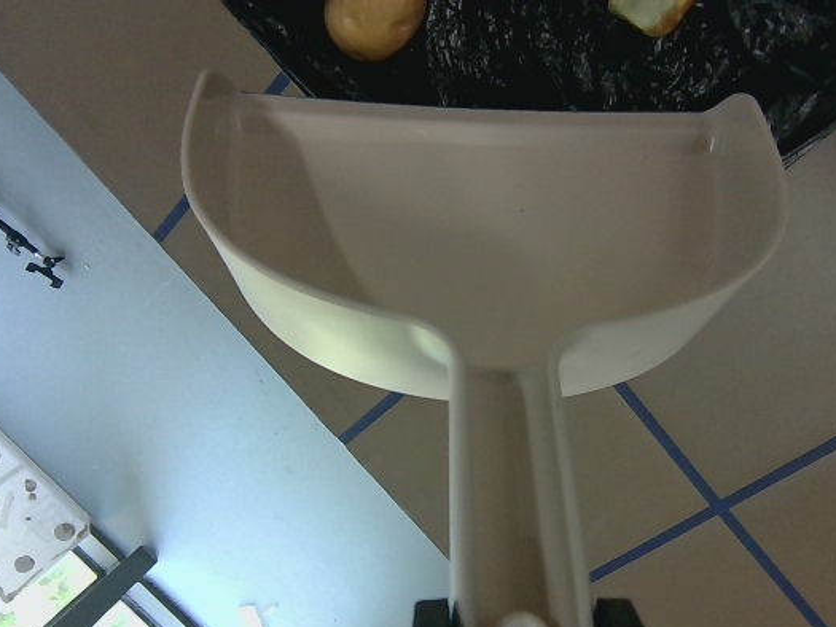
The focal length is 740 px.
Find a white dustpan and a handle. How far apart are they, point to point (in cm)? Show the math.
White dustpan: at (496, 263), depth ≈ 24.2 cm
Handle: at (519, 576), depth ≈ 15.1 cm
Gap in the image plane ≈ 7.9 cm
Depth gap = 24.2 - 15.1 = 9.1 cm
Straight-line distance = sqrt(gap in the image plane^2 + depth gap^2) = sqrt(7.9^2 + 9.1^2) = 12.1 cm
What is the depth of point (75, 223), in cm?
159.6
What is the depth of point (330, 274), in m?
0.24
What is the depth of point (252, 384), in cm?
162.7
